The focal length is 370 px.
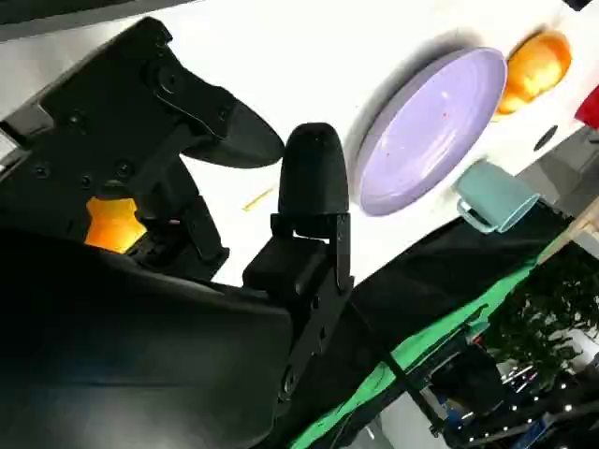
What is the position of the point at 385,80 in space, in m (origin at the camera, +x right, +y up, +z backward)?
(0.069, 0.120, -0.298)

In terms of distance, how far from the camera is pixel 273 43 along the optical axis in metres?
0.214

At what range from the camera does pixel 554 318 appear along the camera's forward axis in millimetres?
3695

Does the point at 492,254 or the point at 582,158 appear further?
the point at 582,158

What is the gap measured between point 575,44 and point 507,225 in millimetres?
252

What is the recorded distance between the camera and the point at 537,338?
12.321 ft

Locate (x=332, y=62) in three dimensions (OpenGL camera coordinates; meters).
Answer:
(0.022, 0.114, -0.251)

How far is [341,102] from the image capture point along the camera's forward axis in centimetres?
28.5

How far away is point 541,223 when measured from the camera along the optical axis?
1.121 m

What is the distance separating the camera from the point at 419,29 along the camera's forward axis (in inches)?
10.95

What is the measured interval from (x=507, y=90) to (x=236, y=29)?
0.331m

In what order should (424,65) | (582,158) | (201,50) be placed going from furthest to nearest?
(582,158)
(424,65)
(201,50)

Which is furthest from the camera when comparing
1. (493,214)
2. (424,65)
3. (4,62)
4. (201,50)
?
(493,214)

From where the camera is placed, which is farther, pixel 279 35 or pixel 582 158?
pixel 582 158

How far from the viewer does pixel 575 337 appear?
391.7 centimetres

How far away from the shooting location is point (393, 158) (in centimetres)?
39.3

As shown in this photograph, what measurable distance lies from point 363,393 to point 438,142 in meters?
0.714

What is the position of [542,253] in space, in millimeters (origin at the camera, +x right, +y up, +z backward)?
(717, -74, -1076)

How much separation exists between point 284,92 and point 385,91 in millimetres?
105

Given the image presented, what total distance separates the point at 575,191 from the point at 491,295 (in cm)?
114.9

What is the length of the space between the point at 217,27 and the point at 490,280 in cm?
102.8

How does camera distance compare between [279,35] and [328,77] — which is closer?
[279,35]

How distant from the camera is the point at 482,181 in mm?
544
